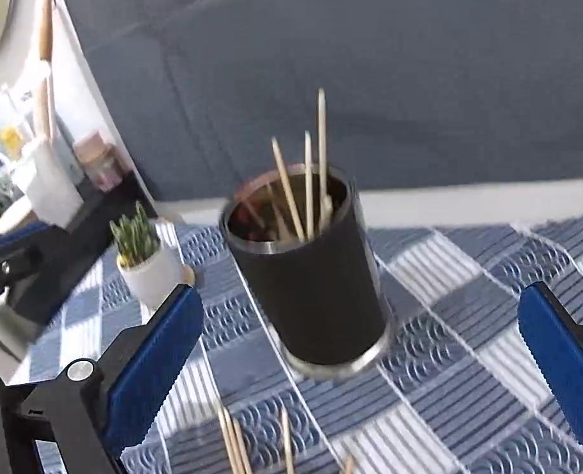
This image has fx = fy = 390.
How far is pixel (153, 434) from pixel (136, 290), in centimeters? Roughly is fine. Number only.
18
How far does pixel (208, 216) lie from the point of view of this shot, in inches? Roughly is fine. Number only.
27
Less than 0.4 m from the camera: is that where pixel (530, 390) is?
Yes.
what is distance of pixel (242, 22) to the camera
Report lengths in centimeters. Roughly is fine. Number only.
42
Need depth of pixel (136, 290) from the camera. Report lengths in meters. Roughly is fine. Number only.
0.46
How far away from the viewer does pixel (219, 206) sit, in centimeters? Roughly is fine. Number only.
66
